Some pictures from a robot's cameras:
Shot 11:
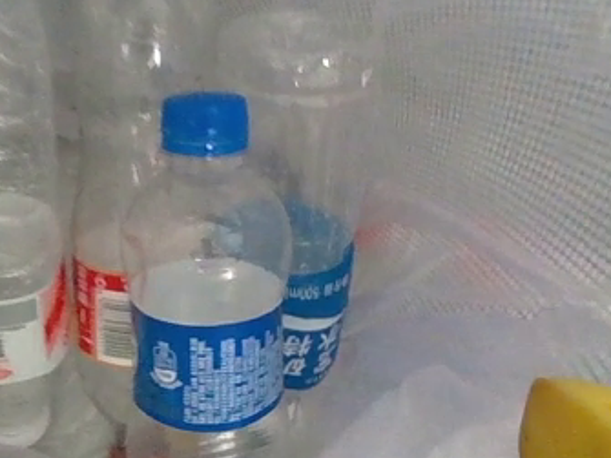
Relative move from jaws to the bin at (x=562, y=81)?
To get to the bin at (x=562, y=81): 10.0 centimetres right, 0.2 centimetres up and 12.7 centimetres forward.
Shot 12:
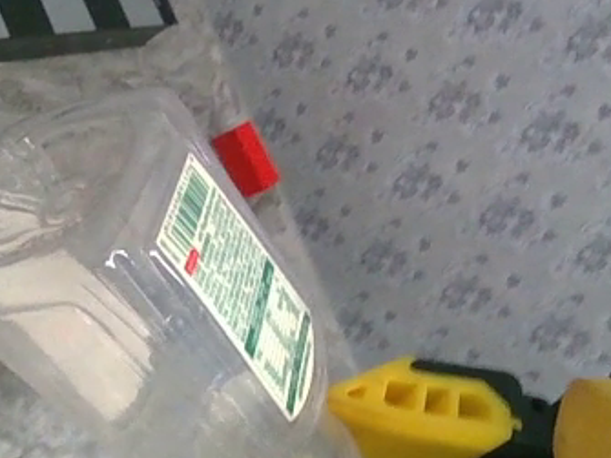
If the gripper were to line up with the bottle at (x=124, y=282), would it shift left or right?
The answer is left.
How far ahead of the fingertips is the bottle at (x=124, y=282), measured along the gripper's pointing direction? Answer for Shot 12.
About 5.2 centimetres, forward only.
